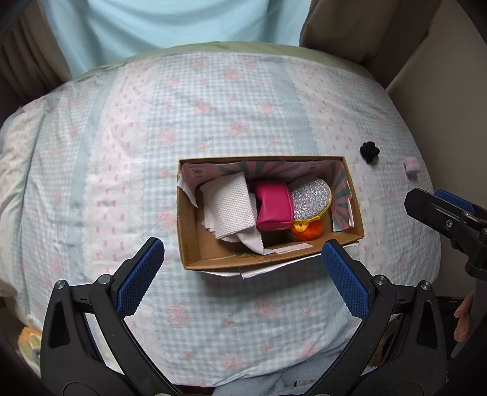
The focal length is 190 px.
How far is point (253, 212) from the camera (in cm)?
34.2
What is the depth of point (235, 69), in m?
0.503
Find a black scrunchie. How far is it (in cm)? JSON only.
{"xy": [370, 150], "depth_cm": 43.8}
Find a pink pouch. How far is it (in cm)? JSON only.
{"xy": [272, 206], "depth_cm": 32.5}
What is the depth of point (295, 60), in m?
0.555
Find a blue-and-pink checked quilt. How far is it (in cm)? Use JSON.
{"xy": [213, 107], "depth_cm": 45.2}
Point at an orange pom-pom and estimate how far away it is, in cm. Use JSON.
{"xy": [307, 228], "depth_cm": 33.0}
